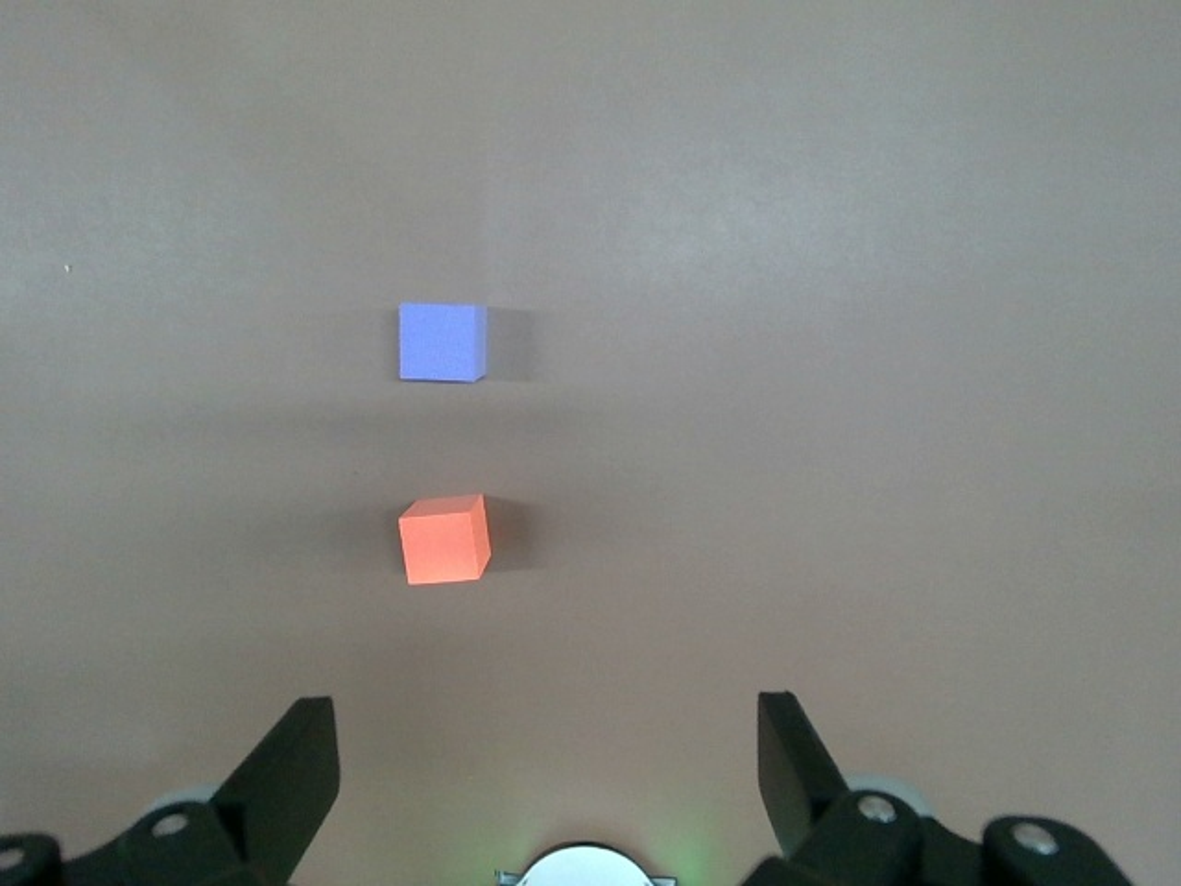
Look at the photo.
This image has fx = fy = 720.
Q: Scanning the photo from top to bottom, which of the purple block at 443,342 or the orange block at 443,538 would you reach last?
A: the orange block
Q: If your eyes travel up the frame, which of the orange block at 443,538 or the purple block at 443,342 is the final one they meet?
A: the purple block
